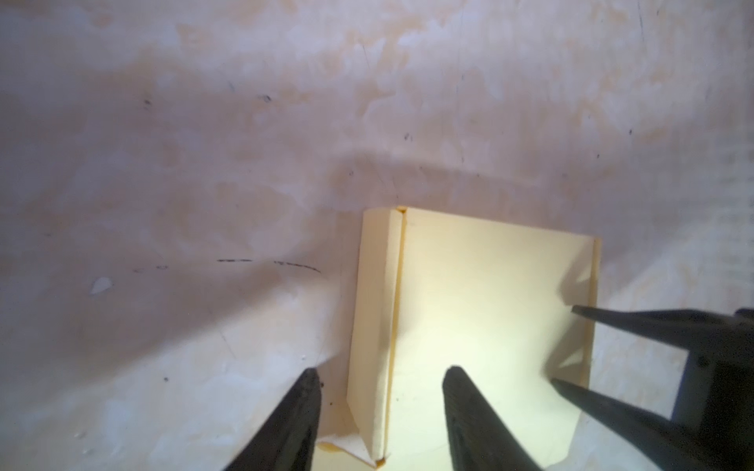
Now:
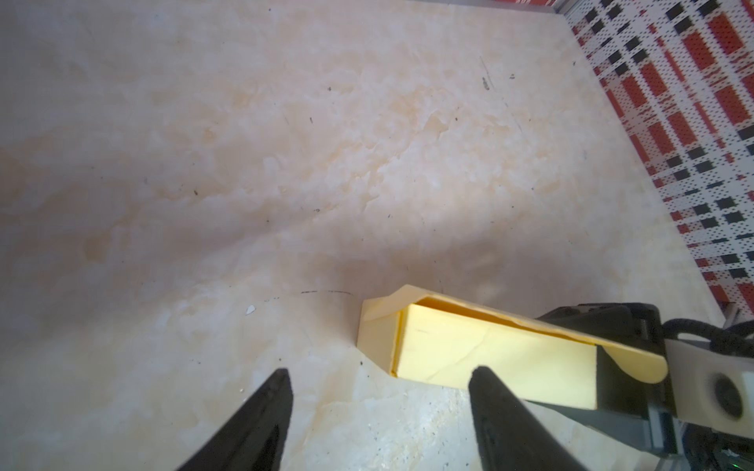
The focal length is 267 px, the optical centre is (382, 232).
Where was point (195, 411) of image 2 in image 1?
out of view
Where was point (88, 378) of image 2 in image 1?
out of view
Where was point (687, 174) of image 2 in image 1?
out of view
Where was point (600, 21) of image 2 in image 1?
out of view
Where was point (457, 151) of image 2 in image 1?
[542, 39]
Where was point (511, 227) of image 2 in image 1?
[589, 188]
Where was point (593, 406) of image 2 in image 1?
moved
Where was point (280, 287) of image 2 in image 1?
[173, 247]
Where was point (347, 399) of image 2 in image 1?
hidden
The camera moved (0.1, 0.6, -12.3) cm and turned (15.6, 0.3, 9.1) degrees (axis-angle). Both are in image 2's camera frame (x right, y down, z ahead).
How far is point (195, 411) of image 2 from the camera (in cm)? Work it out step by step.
In image 1: out of view, so can't triangulate
Estimated depth: about 18.7 cm
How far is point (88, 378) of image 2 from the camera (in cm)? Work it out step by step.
In image 1: out of view, so can't triangulate
Estimated depth: about 17.1 cm
